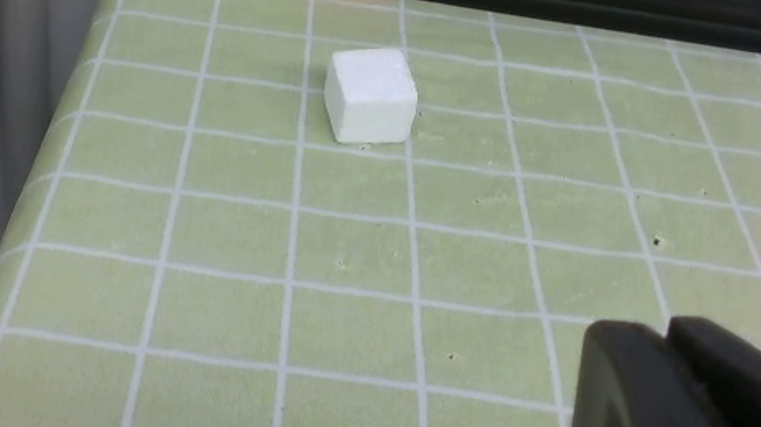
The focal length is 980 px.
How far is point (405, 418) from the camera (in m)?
0.325
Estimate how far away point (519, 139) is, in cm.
44.6
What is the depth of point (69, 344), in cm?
33.0
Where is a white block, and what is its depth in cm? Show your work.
Pixel: (370, 89)
Edge pixels: (370, 49), (370, 143)
Apparent size = 143 - 49 = 94 px
Real size ≈ 4.2 cm
Distance from the camera = focal length · real size / apparent size = 980 · 4.2 / 94 = 43.8 cm
